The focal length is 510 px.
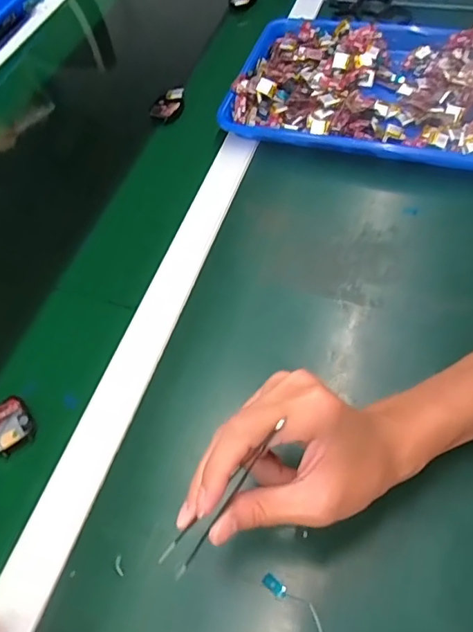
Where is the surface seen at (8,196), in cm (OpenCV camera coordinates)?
(-66.7, -35.1, 148.5)

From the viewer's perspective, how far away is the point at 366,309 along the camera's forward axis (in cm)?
45.4

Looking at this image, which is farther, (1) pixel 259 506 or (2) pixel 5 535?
(2) pixel 5 535

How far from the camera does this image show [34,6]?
85.2 cm

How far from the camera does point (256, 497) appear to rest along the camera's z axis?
0.289 meters

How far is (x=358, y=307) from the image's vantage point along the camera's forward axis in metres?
0.456

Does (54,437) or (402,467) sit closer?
(402,467)

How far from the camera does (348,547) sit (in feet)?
1.153

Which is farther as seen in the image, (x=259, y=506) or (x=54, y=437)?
(x=54, y=437)

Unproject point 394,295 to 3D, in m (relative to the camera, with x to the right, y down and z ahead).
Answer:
(0.143, -0.019, 0.457)

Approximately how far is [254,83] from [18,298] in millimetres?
1230

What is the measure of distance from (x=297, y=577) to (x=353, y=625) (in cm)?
4.3

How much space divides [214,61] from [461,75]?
472 mm

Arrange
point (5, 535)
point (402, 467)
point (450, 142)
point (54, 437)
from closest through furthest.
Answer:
point (402, 467) < point (5, 535) < point (54, 437) < point (450, 142)

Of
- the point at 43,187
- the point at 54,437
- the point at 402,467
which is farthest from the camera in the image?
the point at 43,187

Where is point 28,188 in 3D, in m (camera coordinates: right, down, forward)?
(-0.616, -0.378, 1.504)

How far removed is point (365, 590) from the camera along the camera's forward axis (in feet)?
1.098

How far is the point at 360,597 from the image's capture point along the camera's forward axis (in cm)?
33.2

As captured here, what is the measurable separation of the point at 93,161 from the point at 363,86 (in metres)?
1.135

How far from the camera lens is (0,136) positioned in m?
1.236

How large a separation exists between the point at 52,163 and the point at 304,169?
1157 mm

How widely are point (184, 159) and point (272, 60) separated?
166mm

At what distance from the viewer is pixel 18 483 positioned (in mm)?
391
